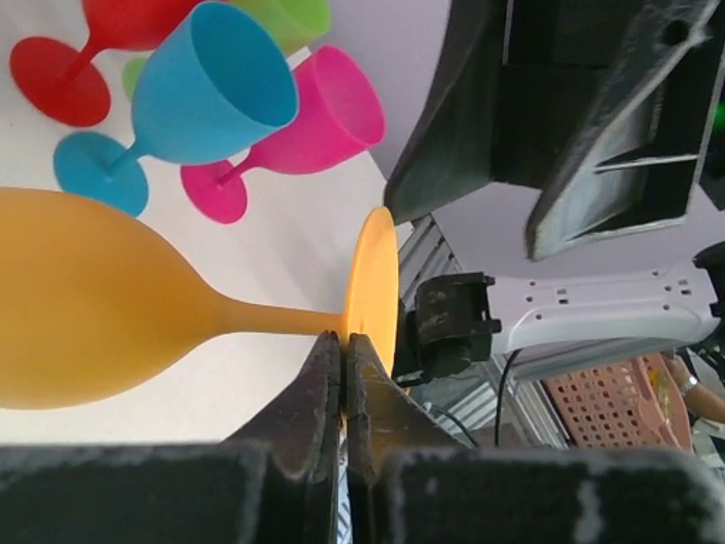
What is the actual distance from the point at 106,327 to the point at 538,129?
0.178m

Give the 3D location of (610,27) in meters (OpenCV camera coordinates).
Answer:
(0.089, -0.087, 0.200)

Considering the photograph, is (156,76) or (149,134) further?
(149,134)

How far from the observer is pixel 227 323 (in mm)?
177

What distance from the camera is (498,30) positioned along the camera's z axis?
218 mm

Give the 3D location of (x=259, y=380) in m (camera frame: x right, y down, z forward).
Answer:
(-0.088, 0.093, 0.471)

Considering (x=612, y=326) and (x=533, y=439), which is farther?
(x=533, y=439)

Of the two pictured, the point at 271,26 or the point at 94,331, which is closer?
the point at 94,331

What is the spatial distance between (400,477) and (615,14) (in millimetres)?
212

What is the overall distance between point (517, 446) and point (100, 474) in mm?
862

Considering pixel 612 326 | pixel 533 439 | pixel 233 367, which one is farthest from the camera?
pixel 533 439

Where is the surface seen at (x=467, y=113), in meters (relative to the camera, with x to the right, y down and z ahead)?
(0.041, -0.062, 0.217)

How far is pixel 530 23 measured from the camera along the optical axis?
8.65 inches

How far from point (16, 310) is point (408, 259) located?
2.034 feet

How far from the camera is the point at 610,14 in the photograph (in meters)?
0.198

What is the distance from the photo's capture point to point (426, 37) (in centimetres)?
73.1

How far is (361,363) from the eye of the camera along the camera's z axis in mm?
117

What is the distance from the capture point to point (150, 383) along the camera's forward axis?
391 millimetres

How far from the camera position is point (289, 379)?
0.501 m

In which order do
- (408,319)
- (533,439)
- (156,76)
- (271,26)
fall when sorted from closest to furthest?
(156,76)
(271,26)
(408,319)
(533,439)

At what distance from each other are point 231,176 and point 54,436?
10.20 inches

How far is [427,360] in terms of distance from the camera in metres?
0.529

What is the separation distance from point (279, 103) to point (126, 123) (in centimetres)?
16.7
